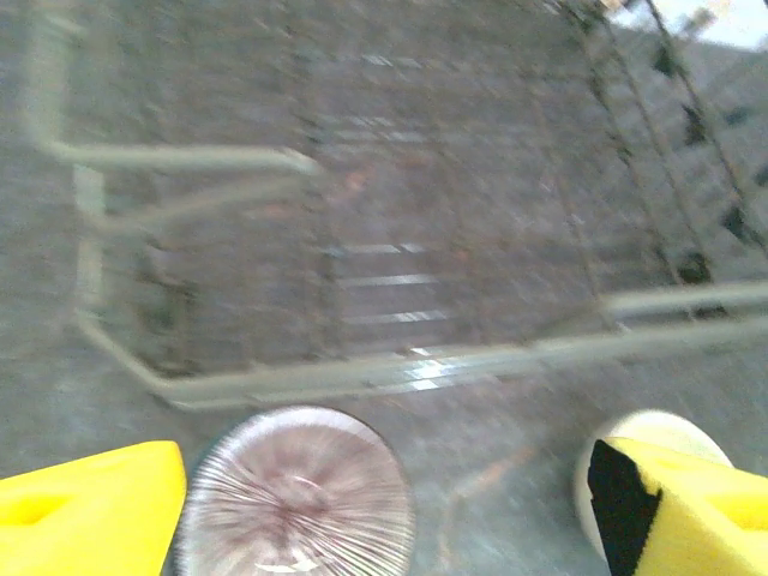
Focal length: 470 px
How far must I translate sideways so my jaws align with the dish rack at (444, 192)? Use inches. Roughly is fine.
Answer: right 2 in
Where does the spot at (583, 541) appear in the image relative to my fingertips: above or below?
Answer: below
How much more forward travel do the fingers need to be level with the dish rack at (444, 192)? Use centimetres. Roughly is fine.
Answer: 36 cm
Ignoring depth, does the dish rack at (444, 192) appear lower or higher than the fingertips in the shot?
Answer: higher
